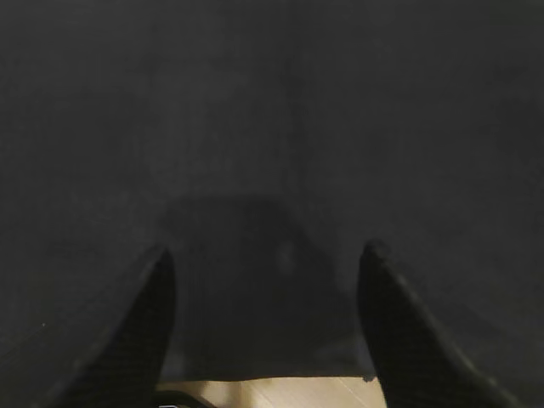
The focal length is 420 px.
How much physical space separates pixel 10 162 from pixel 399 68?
0.28 m

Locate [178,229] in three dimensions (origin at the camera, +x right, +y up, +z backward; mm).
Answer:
(-61, -26, -265)

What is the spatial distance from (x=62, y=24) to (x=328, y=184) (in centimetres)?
23.7

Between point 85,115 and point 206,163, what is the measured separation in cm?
9.4

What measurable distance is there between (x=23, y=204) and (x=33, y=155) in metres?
0.03

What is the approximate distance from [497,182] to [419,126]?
0.209ft

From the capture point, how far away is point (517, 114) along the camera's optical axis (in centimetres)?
30.1

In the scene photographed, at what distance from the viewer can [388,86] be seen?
308 mm

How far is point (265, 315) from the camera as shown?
0.814ft

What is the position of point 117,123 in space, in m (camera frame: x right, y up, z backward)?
(-0.109, 0.045, -0.292)

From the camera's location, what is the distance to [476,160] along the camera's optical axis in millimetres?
288

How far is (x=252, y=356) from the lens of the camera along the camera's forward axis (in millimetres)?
238

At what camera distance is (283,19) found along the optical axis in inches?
12.90

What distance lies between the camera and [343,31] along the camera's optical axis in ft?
1.06

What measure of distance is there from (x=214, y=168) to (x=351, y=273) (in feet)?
0.37

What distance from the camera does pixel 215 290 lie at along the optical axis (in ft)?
0.83

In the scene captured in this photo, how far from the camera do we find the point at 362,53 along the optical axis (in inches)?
12.50

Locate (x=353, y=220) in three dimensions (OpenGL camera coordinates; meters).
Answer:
(0.052, -0.021, -0.271)
